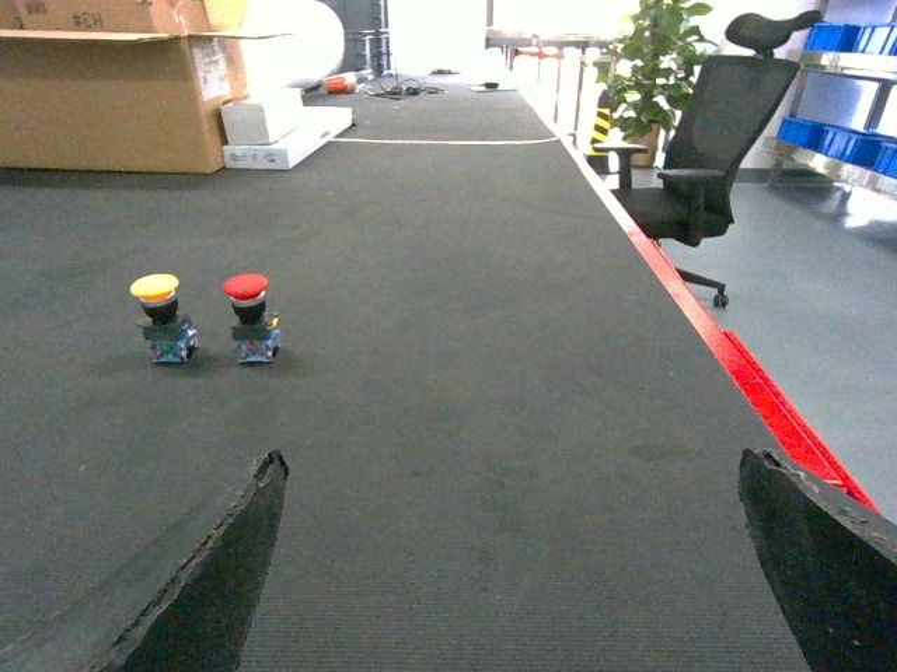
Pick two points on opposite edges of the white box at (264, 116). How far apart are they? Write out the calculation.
Actual size ≈ 8.9 cm
Edges: (259, 96), (271, 142)
Size in pixels = √((271 − 259)² + (142 − 96)²) = 48 px
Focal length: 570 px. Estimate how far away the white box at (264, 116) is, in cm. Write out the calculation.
Distance from the camera = focal length × actual size / size in pixels = 570 × 8.9 / 48 = 105.7 cm
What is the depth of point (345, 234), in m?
0.842
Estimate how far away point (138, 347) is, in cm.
54.4
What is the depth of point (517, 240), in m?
0.834
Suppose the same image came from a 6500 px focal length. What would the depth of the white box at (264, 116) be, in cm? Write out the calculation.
Distance from the camera = focal length × actual size / size in pixels = 6500 × 8.9 / 48 = 1205.2 cm
